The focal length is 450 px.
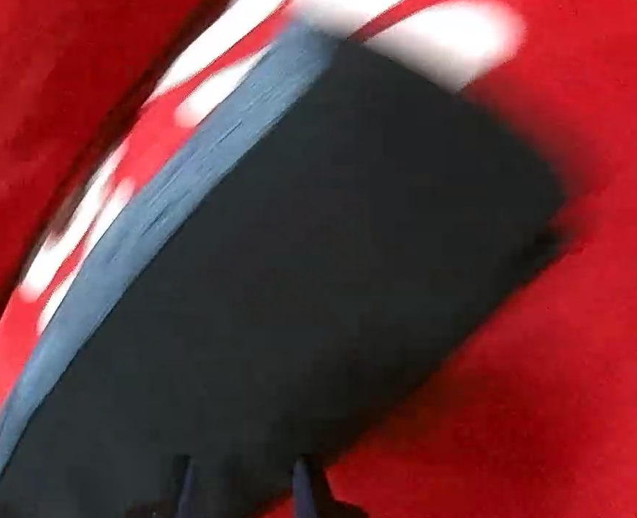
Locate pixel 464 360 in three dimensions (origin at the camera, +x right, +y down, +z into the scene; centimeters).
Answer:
(4.7, 3.0, 13.4)

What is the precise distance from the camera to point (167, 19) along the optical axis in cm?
23.1

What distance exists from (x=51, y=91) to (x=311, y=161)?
0.542ft

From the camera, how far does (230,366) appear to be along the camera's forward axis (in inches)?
7.00

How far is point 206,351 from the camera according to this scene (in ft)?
0.60

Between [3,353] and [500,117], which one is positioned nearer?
[500,117]

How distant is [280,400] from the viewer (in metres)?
0.16

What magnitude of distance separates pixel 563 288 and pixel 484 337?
0.098 feet

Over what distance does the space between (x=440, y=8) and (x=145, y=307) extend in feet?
0.63

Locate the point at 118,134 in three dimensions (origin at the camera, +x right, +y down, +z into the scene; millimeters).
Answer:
(-128, -89, 273)

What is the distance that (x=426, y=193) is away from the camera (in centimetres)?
15.3

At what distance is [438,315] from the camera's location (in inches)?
5.55

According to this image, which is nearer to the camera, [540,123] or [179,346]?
[540,123]

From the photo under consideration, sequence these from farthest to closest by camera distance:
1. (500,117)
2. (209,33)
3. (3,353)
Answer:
(3,353)
(209,33)
(500,117)

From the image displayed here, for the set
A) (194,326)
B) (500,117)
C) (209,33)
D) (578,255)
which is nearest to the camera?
(578,255)

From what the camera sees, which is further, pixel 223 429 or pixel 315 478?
pixel 223 429

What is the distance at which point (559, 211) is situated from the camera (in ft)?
0.42

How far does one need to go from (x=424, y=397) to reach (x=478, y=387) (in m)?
0.02

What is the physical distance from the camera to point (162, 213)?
0.664 feet

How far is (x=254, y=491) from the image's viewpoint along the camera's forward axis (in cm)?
15.8

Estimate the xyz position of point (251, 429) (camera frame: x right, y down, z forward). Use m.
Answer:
(-0.026, 0.067, 0.165)

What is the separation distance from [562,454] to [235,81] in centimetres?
21.7

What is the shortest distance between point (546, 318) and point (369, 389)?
0.211 feet
